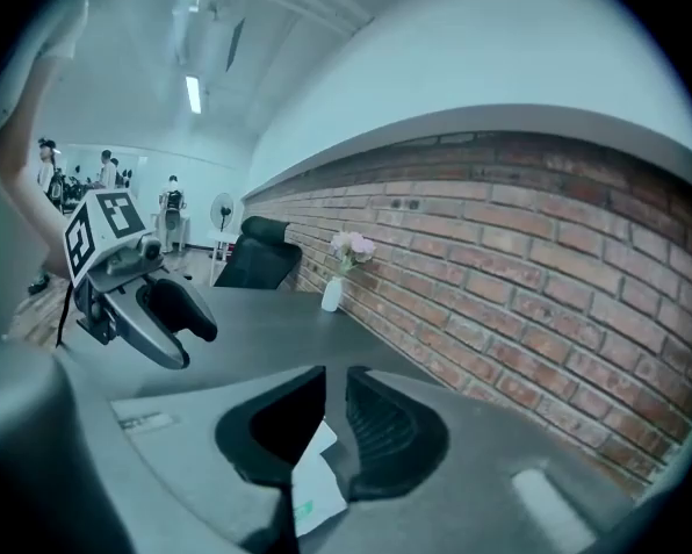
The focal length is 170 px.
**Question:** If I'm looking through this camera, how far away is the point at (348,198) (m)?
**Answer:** 0.794

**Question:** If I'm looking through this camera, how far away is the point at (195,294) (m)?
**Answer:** 0.180

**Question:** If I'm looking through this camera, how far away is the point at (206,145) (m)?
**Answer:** 2.711

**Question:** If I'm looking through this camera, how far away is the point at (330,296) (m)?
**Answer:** 0.657

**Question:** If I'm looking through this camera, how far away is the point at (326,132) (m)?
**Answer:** 0.760

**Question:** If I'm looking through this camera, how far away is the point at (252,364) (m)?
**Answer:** 0.295

